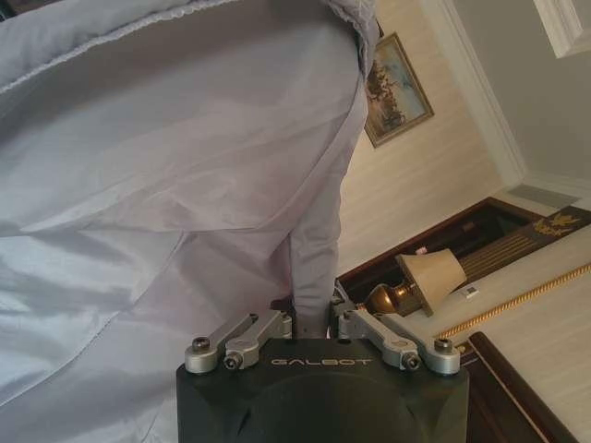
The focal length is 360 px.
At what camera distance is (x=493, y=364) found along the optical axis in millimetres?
1684

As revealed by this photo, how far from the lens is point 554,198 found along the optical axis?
2804 millimetres

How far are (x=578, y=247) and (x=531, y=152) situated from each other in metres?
1.327

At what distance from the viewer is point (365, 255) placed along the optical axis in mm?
3704

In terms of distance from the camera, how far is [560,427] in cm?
130.4

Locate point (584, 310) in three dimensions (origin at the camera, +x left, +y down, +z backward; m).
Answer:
(-1.446, 0.426, -1.758)

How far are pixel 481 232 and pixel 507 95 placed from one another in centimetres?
123.6

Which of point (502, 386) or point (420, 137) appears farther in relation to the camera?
point (420, 137)

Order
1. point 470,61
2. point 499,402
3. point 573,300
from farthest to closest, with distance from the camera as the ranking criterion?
point 470,61 > point 573,300 > point 499,402

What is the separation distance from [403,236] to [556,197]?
1.310m

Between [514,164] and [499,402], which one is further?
[514,164]

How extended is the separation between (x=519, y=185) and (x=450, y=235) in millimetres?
763

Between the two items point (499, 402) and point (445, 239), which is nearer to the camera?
point (499, 402)

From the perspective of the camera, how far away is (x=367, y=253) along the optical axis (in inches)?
145.66

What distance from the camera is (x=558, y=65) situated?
7.633 feet

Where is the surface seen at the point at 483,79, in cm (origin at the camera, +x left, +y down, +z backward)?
(-173.6, -130.3, -323.0)

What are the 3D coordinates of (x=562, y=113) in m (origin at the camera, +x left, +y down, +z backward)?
(-1.915, -0.776, -2.518)

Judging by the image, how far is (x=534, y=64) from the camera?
99.40 inches

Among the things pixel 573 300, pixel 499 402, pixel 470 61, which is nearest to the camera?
pixel 499 402

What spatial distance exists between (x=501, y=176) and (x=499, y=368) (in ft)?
7.774

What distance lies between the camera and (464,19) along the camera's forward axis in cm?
302.5

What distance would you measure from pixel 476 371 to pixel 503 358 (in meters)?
0.140

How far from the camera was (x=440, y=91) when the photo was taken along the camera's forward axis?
328.7cm
